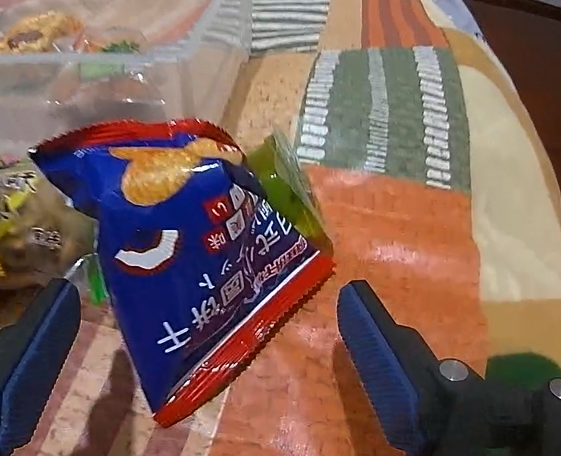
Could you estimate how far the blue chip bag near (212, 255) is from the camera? Roughly 12.5 centimeters
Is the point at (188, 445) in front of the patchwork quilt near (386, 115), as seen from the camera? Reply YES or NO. YES
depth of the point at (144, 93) Roughly 15.6 centimeters
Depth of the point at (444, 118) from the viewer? Roughly 22.5 centimeters
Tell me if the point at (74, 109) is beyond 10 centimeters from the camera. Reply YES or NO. YES
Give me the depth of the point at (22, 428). Roughly 6.3 centimeters
